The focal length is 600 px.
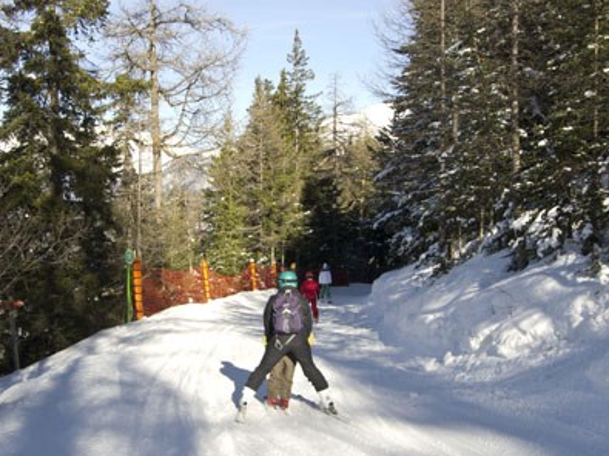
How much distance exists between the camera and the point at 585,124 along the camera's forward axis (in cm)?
1189

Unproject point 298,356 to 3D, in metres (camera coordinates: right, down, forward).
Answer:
(-0.08, 1.63, 7.56)

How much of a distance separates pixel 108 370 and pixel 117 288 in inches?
339

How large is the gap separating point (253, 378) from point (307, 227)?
3501cm

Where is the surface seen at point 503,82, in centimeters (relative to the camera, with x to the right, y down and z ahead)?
(504, -371, 1545)

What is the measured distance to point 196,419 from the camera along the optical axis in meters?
6.96

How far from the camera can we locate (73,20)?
16.1 meters

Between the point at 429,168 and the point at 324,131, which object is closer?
the point at 429,168

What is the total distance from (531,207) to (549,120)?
6.07ft

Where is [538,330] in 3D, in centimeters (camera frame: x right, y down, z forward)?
(369, 162, 966)

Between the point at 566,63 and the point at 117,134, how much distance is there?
49.7 feet

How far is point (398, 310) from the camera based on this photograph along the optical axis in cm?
1519

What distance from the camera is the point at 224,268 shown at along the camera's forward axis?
36.1m

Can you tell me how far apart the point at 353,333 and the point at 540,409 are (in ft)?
24.9

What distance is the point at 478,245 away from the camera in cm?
1823

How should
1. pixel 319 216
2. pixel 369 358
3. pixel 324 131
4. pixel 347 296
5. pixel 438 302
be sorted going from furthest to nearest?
pixel 324 131 → pixel 319 216 → pixel 347 296 → pixel 438 302 → pixel 369 358

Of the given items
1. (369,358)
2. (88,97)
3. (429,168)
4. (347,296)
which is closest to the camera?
(369,358)

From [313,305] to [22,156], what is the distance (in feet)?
27.7

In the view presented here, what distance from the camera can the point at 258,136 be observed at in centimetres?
4039

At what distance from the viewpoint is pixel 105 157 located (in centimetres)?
1689

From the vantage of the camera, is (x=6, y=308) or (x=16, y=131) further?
(x=16, y=131)

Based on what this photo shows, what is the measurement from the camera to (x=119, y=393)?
821 centimetres
